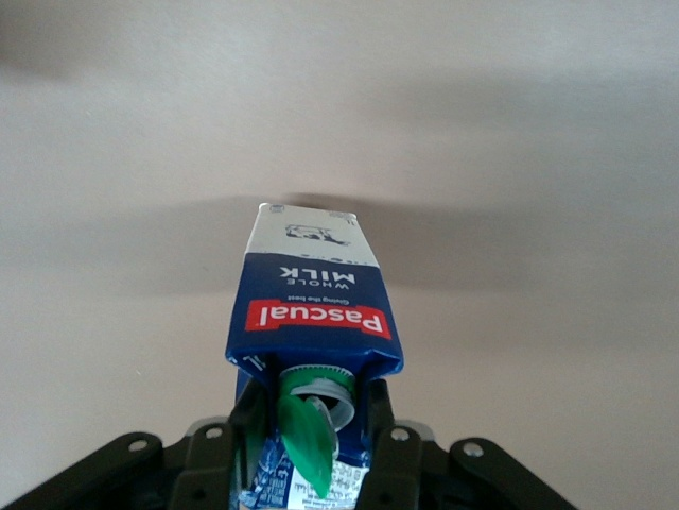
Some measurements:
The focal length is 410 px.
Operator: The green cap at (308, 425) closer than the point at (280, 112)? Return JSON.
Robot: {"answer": true}
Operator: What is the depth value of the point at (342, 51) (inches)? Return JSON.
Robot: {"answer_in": 12.4}
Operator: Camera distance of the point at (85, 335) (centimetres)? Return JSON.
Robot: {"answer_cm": 42.6}
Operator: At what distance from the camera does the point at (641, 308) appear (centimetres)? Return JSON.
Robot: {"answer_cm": 40.3}
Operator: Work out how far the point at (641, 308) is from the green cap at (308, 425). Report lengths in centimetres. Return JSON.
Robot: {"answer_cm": 40.9}
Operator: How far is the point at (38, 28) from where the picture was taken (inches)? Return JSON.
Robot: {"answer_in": 12.3}
